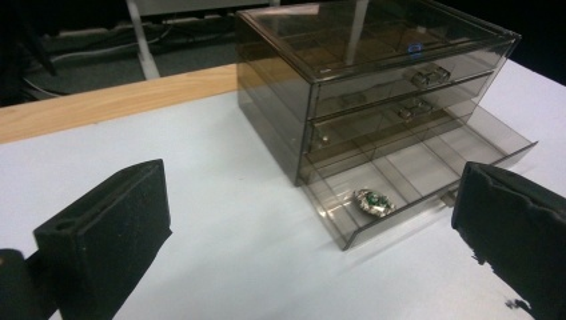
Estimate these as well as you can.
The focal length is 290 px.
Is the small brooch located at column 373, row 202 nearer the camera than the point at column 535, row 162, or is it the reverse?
the small brooch located at column 373, row 202
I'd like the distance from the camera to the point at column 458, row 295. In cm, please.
20.0cm
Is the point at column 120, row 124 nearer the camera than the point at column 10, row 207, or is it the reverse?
the point at column 10, row 207
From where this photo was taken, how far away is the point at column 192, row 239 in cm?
21.5cm
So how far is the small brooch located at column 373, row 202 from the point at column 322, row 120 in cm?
8.4cm
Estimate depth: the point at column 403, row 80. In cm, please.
22.6cm
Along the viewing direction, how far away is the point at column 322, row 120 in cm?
21.0cm
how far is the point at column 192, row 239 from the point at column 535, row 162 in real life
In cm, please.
34.9cm
